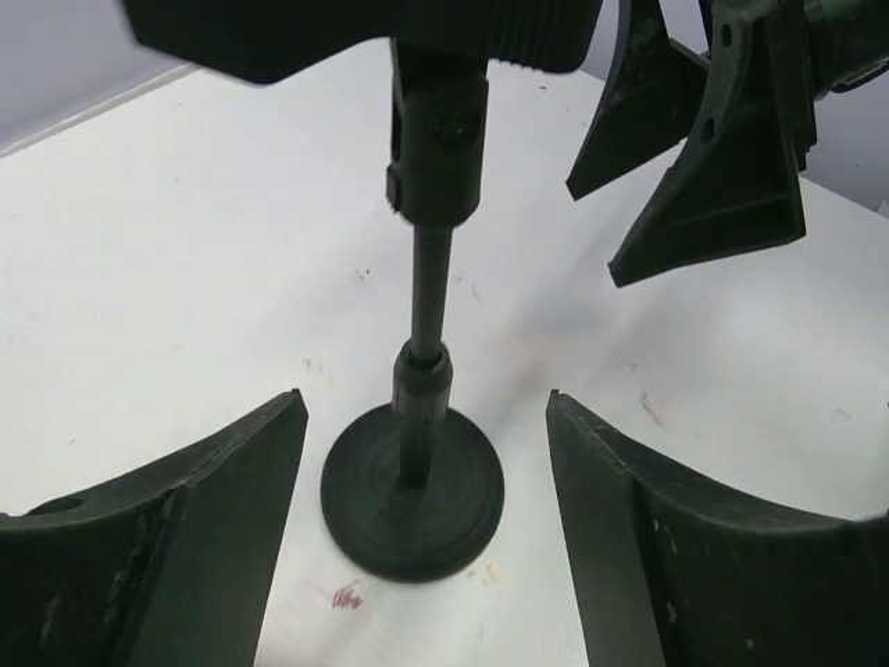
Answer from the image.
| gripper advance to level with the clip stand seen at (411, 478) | 6 cm. |
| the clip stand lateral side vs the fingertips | Left. |
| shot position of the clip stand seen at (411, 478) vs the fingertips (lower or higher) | Lower. |
